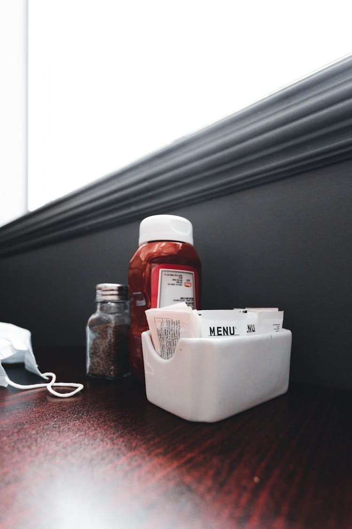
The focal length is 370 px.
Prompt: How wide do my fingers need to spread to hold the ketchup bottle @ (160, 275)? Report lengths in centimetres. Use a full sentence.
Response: For the ketchup bottle @ (160, 275), the width is 8.2cm.

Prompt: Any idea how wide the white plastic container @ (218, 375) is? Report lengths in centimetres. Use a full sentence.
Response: To grasp the white plastic container @ (218, 375), the gripper must open about 6.8cm.

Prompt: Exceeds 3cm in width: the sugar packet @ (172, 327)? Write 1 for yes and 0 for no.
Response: 1

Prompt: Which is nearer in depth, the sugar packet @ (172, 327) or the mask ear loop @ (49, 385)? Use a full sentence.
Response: Of the two, the sugar packet @ (172, 327) and the mask ear loop @ (49, 385), the one nearest the camera is the sugar packet.

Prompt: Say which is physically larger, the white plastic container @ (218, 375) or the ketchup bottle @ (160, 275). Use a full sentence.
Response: Between the white plastic container @ (218, 375) and the ketchup bottle @ (160, 275), the bigger item is the ketchup bottle.

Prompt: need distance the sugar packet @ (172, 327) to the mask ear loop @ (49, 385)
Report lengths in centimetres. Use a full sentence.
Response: The actual distance between the sugar packet @ (172, 327) and the mask ear loop @ (49, 385) is close to 15.8cm.

